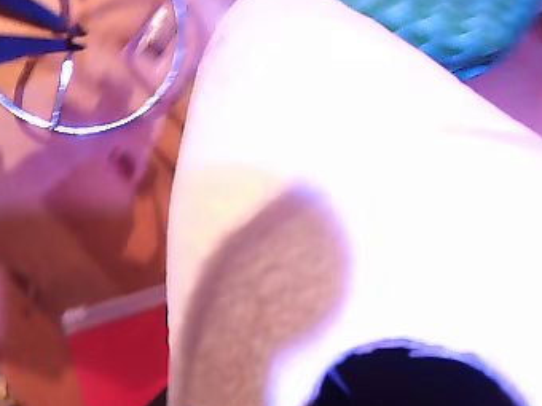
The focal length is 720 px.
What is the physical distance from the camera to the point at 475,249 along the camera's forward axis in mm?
93

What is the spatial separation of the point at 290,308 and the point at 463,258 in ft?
0.075

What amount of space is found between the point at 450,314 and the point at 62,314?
38.6cm

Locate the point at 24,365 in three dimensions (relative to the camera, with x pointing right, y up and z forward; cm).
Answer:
(-15.1, -9.9, 43.3)

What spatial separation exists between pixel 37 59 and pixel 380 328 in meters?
0.444

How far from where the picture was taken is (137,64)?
48.8 cm

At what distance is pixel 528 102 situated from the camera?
0.495 m

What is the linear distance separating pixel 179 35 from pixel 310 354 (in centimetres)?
43.2

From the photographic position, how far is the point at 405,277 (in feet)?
0.300

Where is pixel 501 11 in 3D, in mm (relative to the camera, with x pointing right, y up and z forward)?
(141, 117, 454)

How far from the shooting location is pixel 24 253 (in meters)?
0.451

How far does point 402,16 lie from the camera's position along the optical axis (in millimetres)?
448

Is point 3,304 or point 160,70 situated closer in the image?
point 3,304

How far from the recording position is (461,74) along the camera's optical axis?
0.477 m

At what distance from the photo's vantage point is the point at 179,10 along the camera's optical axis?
50.0 centimetres

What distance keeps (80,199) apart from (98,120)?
5.6 cm

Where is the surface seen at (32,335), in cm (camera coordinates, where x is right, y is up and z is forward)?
(-14.7, -8.2, 43.8)

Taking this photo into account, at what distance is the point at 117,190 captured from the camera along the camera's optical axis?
46.5cm

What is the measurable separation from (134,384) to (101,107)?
0.600 feet
